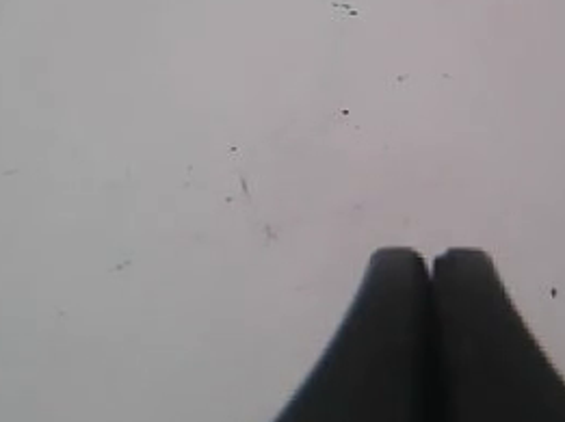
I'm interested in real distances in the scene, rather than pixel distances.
[request] What's the distance between the spot at (x=334, y=358) and the spot at (x=282, y=33)?
[reply] About 232 mm.
[request] Tell me how far it is between the spot at (x=35, y=375) and the spot at (x=546, y=223).
[reply] About 126 mm.
[request] Is the spot at (x=334, y=358) nearer than 50 mm to the camera or not?
[reply] No.
[request] From where this photo was taken, how far away is the spot at (x=35, y=375)?
[reply] About 265 mm.
